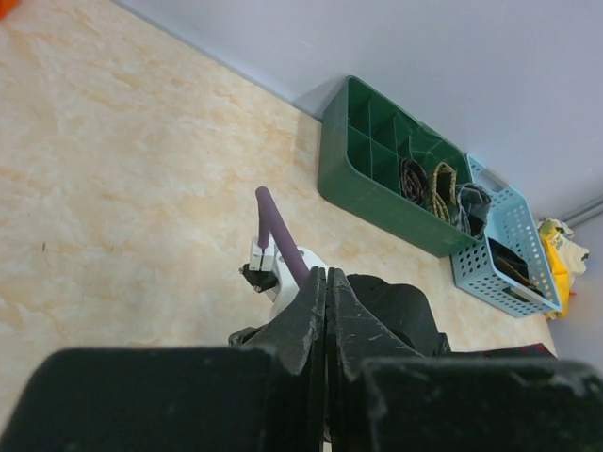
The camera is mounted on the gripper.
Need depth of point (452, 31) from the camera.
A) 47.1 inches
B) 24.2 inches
B
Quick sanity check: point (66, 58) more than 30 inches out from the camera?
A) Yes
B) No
B
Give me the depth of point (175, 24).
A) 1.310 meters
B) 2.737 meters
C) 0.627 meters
C
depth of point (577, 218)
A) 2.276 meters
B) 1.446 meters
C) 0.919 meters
C
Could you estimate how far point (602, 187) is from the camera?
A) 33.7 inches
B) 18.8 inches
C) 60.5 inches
A
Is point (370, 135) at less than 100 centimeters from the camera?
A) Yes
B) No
A
